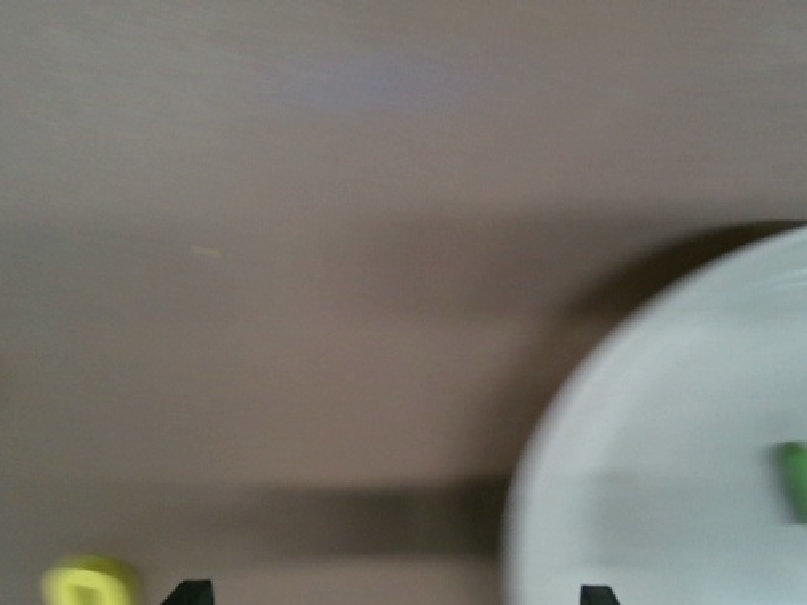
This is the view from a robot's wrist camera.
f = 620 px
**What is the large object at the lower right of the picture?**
A round white plate or dish

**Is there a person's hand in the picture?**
No, there isn't.

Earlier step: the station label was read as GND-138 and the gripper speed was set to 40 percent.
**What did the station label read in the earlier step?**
GND-138

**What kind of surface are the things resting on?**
They are on a plain, smooth brownish surface with shadows across it.

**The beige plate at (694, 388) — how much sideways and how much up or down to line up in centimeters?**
Roughly 8.8 centimeters right and 5.2 centimeters up.

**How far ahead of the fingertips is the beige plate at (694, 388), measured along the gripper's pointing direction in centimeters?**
3.0 centimeters in the pointing direction.

